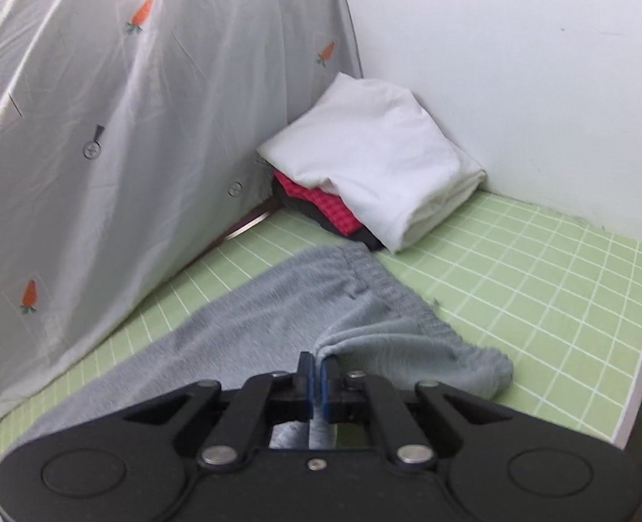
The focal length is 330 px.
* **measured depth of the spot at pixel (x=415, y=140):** 49.5 centimeters
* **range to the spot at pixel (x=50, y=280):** 42.1 centimeters
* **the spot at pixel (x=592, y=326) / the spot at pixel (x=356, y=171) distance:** 38.9 centimeters
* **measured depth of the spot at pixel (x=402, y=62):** 52.0 centimeters
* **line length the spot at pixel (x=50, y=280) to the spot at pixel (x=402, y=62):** 71.7 centimeters
